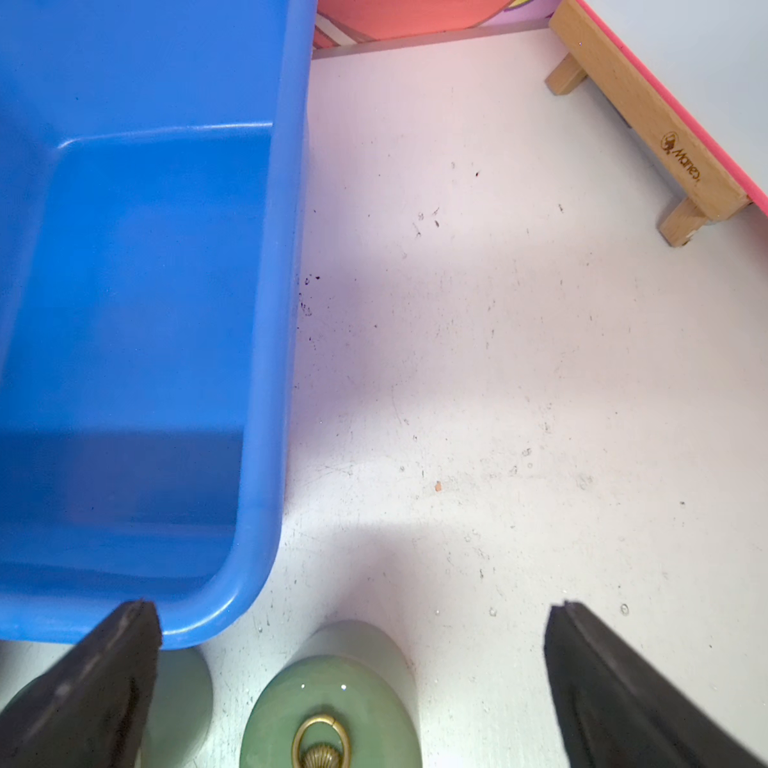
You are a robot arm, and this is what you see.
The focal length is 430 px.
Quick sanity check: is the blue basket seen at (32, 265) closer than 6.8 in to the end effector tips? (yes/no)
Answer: No.
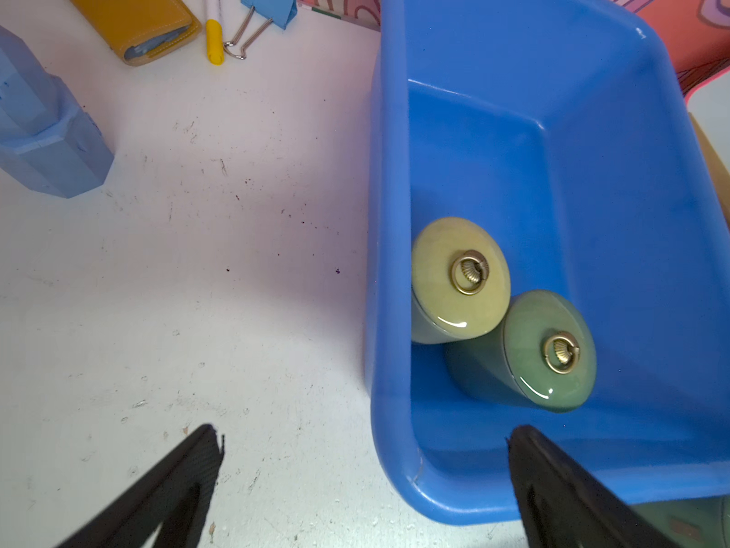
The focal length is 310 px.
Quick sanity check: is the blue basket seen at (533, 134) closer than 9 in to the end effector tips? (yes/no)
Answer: No.
